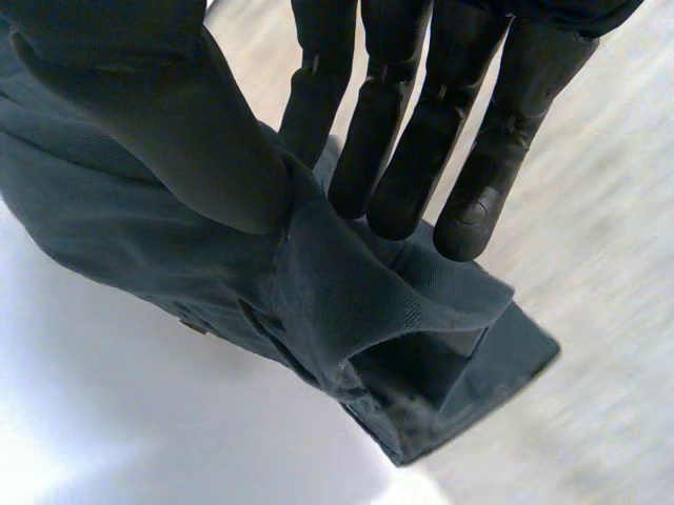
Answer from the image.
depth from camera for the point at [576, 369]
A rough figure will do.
About 50 cm
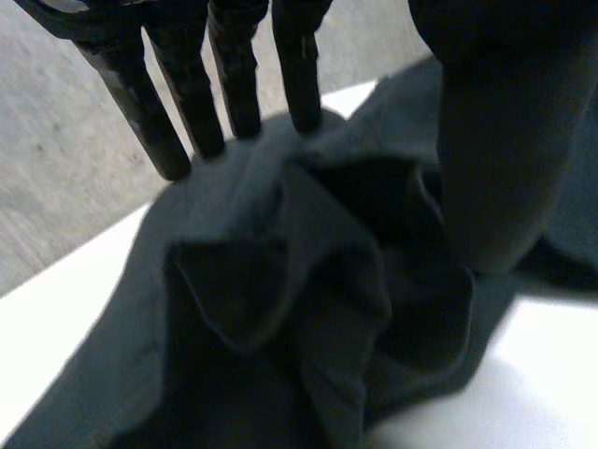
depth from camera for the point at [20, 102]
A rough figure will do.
About 52 cm
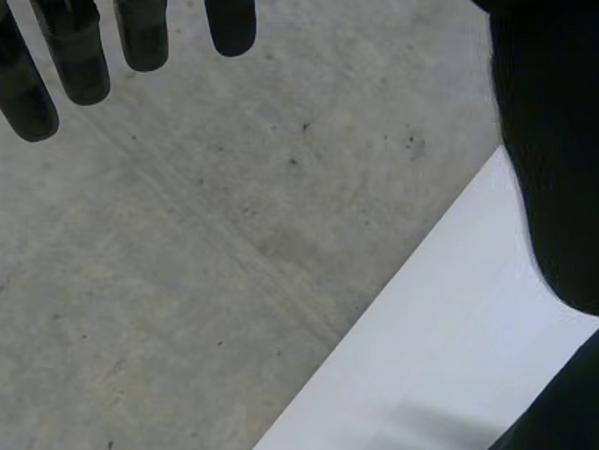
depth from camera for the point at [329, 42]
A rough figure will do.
About 58 cm
